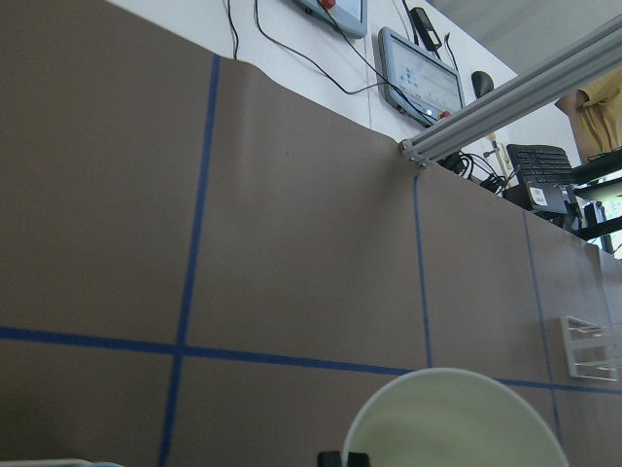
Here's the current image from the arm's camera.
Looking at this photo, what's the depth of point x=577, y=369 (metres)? 1.003 metres
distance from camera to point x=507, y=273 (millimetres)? 929 millimetres
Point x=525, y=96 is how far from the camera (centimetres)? 65.2 centimetres
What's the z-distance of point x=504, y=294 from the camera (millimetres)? 895 millimetres
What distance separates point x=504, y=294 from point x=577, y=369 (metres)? 0.298 metres
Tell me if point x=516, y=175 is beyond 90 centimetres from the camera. yes
